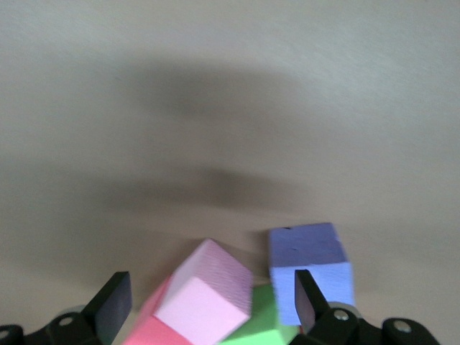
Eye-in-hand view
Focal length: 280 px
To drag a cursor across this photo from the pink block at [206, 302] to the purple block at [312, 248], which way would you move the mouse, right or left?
right
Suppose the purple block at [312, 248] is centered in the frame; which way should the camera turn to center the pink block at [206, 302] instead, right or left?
left
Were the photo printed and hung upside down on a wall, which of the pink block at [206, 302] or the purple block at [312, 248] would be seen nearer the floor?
the purple block
